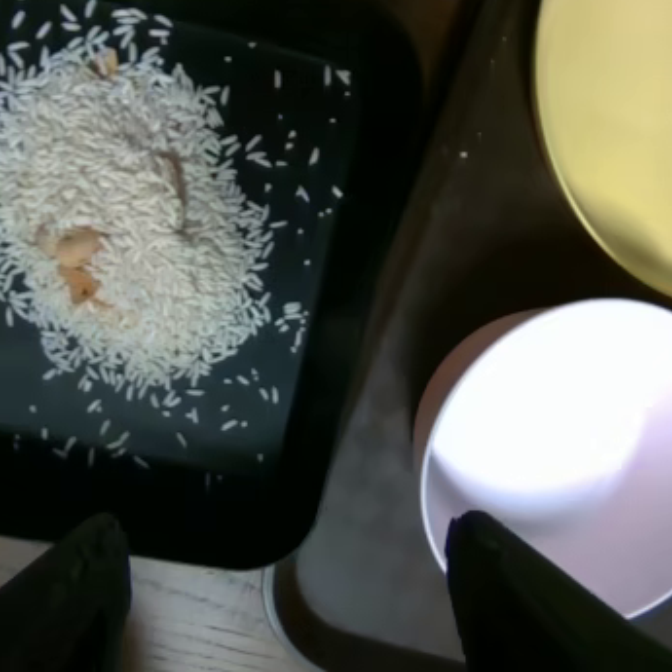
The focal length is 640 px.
lateral correction for the white bowl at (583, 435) (cm; positive means left)	-12.5
end effector approach distance the white bowl (cm)	14.4
